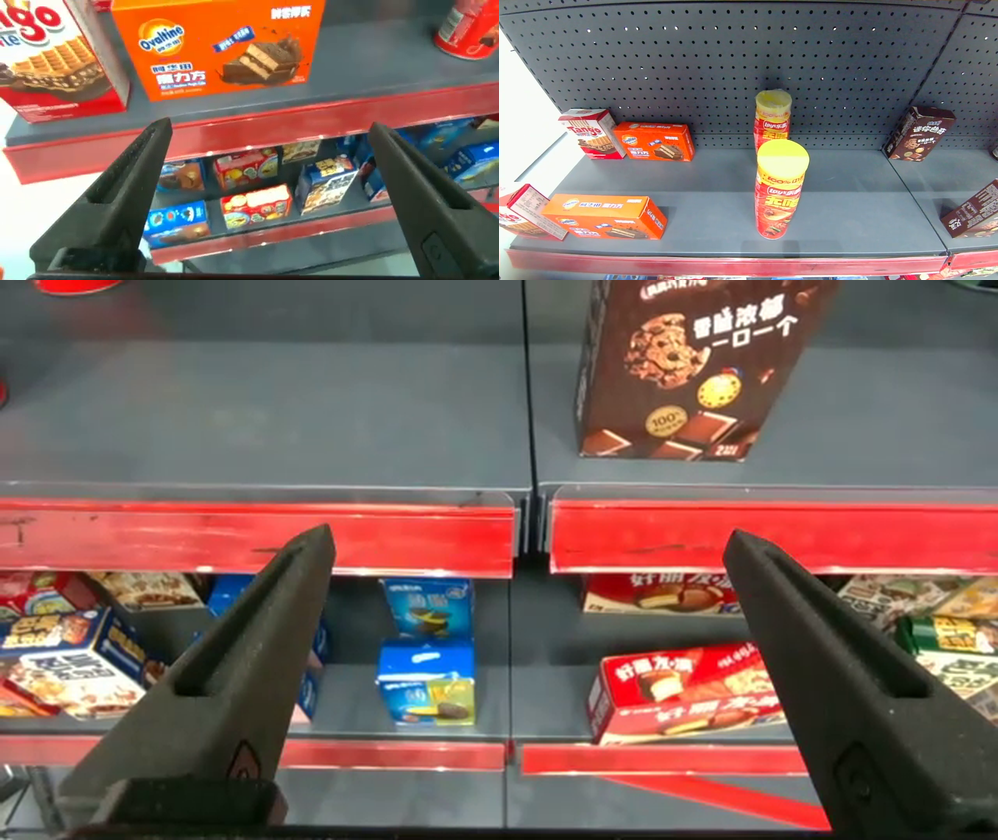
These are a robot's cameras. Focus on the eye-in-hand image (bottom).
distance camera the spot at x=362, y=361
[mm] The spot at x=362, y=361 sits about 345 millimeters away.
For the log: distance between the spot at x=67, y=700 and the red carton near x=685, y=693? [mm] My estimate is 686 millimeters.
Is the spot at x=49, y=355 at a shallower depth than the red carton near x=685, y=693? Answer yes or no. yes
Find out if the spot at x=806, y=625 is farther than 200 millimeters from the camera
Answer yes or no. no
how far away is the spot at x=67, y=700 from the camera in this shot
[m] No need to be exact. Looks like 0.57 meters.
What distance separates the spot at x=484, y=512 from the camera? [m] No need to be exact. About 0.27 meters from the camera.
